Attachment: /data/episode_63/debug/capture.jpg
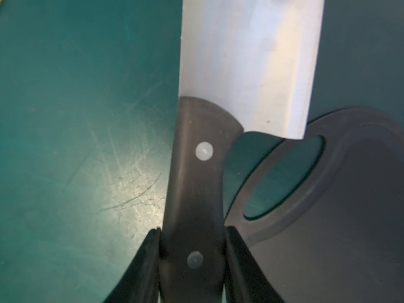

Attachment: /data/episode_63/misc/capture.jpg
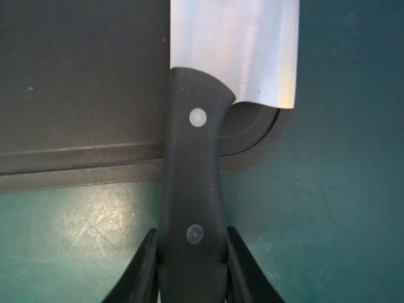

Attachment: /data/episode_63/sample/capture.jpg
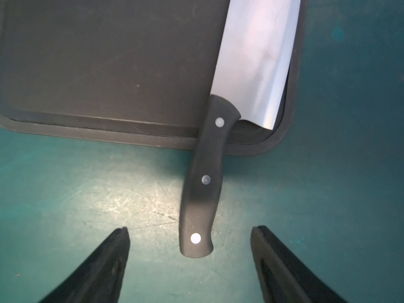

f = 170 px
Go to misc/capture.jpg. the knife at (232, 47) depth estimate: 9 centimeters
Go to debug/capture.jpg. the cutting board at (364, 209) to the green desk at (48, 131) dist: 31 centimeters
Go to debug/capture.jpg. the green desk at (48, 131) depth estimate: 15 centimeters
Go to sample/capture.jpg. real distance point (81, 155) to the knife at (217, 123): 13 centimeters
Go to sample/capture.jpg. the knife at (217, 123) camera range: 15 centimeters
